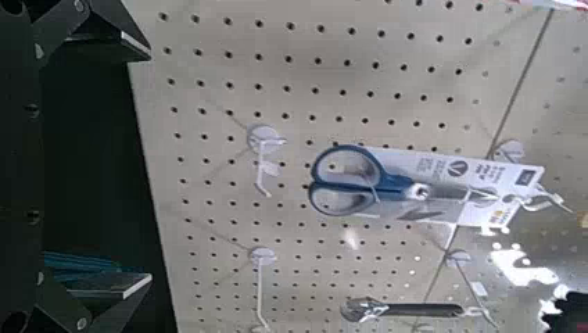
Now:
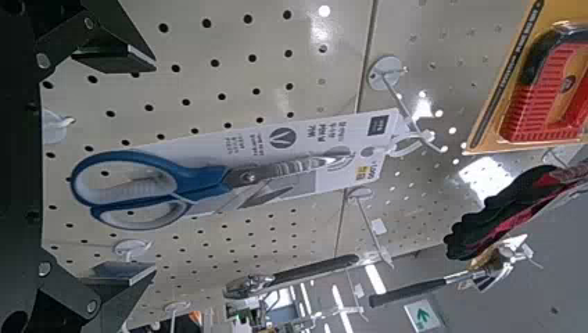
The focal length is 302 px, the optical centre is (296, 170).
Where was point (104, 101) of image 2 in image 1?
[311, 133]
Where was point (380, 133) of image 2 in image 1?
[524, 185]
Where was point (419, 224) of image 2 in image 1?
[505, 309]
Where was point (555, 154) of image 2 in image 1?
out of view
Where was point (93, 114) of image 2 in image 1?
[300, 140]
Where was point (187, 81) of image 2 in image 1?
[369, 130]
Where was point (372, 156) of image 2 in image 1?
[510, 203]
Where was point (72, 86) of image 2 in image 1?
[299, 119]
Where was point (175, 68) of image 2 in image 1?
[365, 121]
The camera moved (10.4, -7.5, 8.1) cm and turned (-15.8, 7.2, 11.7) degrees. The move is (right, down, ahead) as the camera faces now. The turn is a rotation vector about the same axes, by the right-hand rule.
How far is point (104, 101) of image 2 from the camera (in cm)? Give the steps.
Same point in image 1: (311, 133)
Lens distortion: small
Without the rotation = (311, 133) rotated by (15.8, -7.2, -11.7) degrees = (255, 45)
Parallax in x = 255 − 104 = 151 px
Pixels from centre = 255 − 296 = -41 px
Depth = (focal length × move right − pixels from centre × move ahead) / parallax = (302 × 10.4 − (-41) × 8.1) / 151 = (3140.8 − (-332.1)) / 151 = 3472.9 / 151 = 23.0 cm
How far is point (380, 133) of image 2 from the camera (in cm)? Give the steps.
Same point in image 1: (524, 185)
Lens distortion: small
Without the rotation = (524, 185) rotated by (15.8, -7.2, -11.7) degrees = (468, 61)
Parallax in x = 468 − 380 = 88 px
Pixels from centre = 468 − 296 = 172 px
Depth = (focal length × move right − pixels from centre × move ahead) / parallax = (302 × 10.4 − 172 × 8.1) / 88 = (3140.8 − 1393.2) / 88 = 1747.6 / 88 = 19.9 cm
